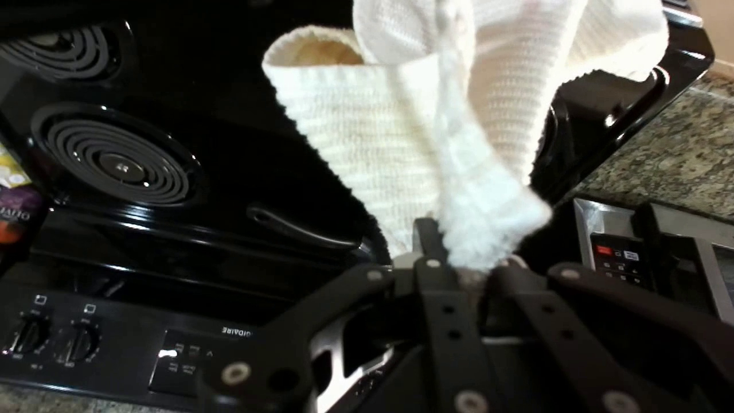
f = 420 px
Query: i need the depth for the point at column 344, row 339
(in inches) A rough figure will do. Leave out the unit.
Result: 5
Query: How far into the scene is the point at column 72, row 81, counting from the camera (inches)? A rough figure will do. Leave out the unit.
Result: 18
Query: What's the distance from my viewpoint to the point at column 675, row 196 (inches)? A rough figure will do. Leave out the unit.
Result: 24
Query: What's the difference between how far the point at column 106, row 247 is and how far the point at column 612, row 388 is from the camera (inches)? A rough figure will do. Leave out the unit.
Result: 24
